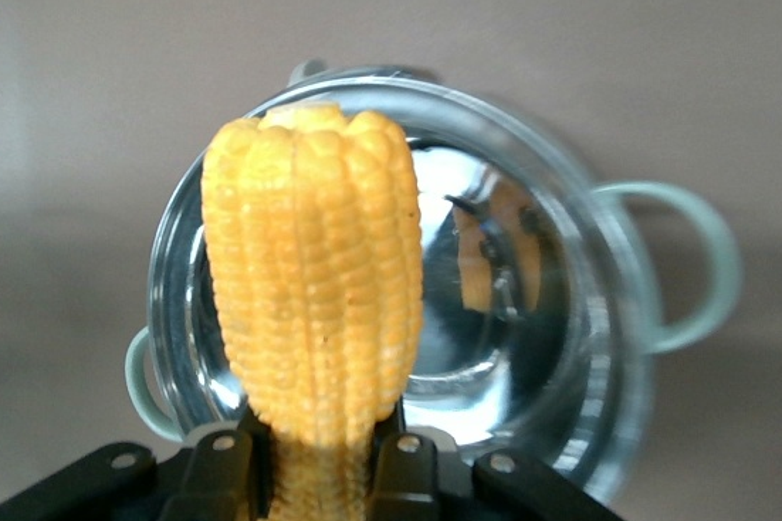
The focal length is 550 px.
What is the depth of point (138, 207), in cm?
45.3
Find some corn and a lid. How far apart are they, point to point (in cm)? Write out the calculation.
Corn: pixel (311, 212), depth ≈ 10.1 cm
Lid: pixel (534, 365), depth ≈ 31.6 cm
Offset in the image plane ≈ 14.0 cm
Depth offset = 31.6 - 10.1 = 21.5 cm
Total distance = √(offset in the image plane² + depth offset²) = √(14.0² + 21.5²) = 25.7 cm
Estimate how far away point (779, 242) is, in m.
0.304
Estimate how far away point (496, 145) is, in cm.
24.2
